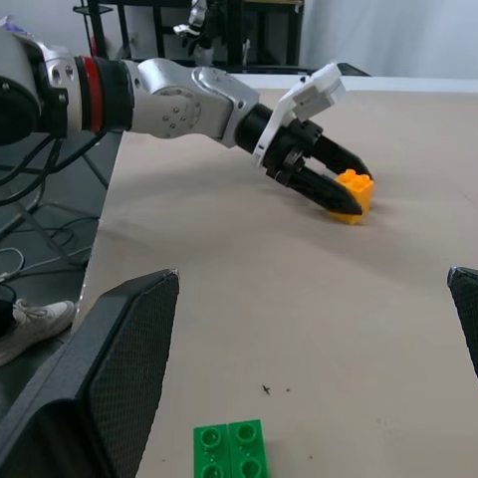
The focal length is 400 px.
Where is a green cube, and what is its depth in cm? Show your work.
Position in the image: (212, 457)
Endpoints: (194, 452), (229, 450)
Apparent span = √((229 − 194)² + (452 − 450)²) = 35 px
Physical span ≈ 1.5 cm
Distance = focal length × physical span / apparent span = 400 × 1.5 / 35 = 17.1 cm
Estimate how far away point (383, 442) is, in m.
0.208
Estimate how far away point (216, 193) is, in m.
0.403
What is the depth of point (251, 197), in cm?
40.3
